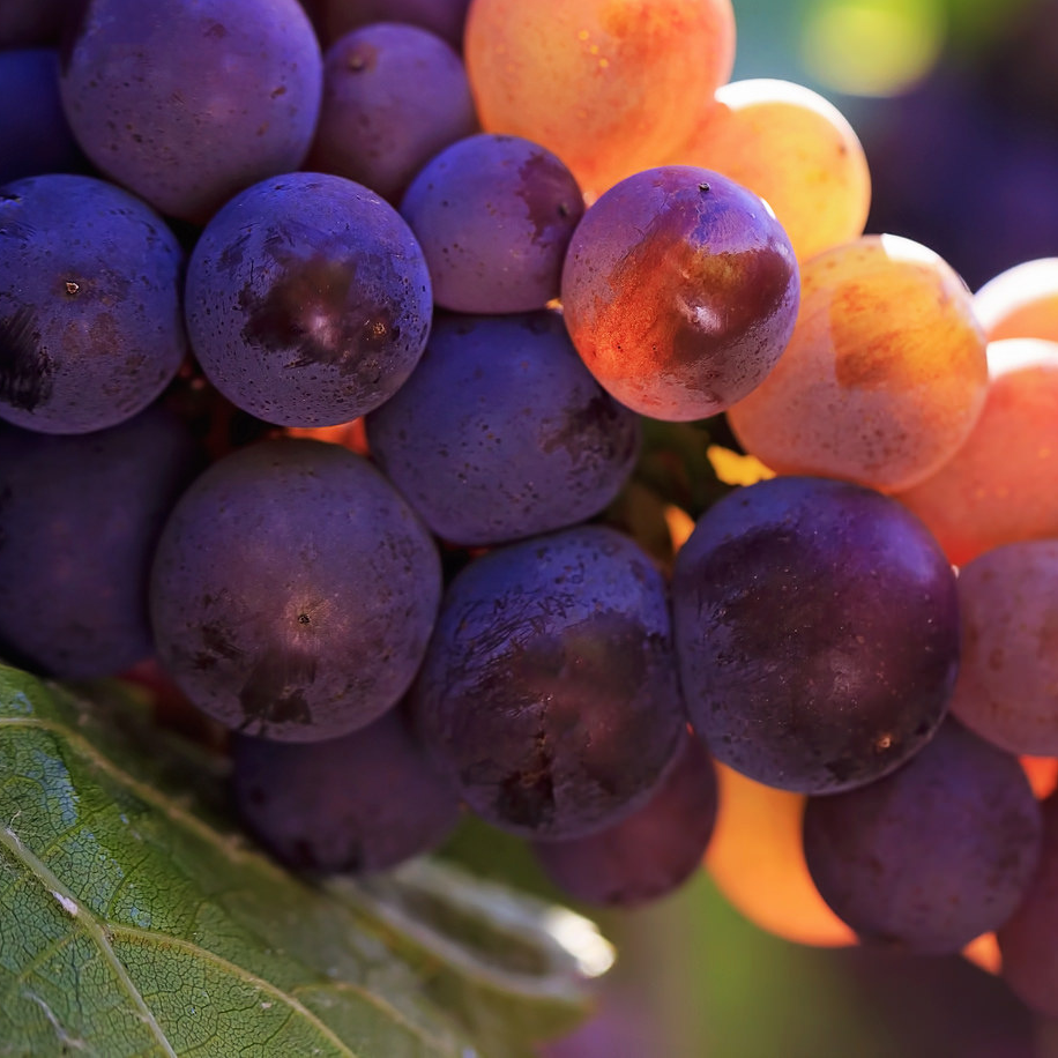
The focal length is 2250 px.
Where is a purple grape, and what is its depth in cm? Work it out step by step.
Position in the image: (816, 633)
Endpoints: (787, 477), (841, 789)
Size in pixels = √((841 - 787)² + (789 - 477)²) = 317 px
Real size ≈ 1.6 cm
Depth = focal length × real size / size in pixels = 2250 × 1.6 / 317 = 11.4 cm
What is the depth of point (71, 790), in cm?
11.5
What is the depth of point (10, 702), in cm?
11.4
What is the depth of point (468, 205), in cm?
11.2
